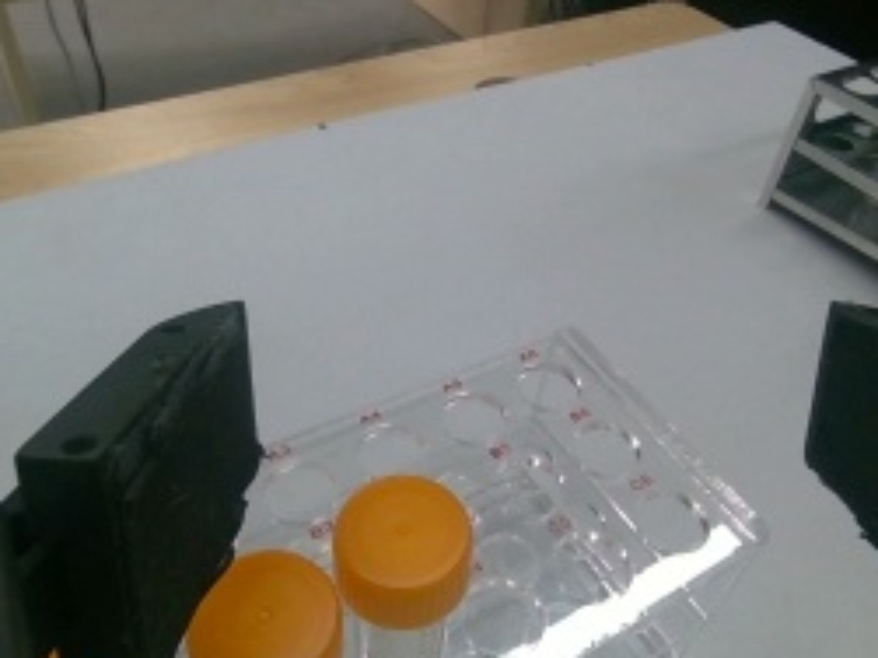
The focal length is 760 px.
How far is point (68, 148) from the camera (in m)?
0.424
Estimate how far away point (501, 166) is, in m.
0.412
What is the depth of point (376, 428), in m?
0.190
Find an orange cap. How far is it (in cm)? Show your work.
Position in the image: (400, 544)
Edge pixels: (402, 477), (402, 628)
Size in the image = 628 - 477 = 151 px
Actual size ≈ 2.2 cm
Distance = focal length * actual size / size in the image = 760 * 2.2 / 151 = 11.1 cm
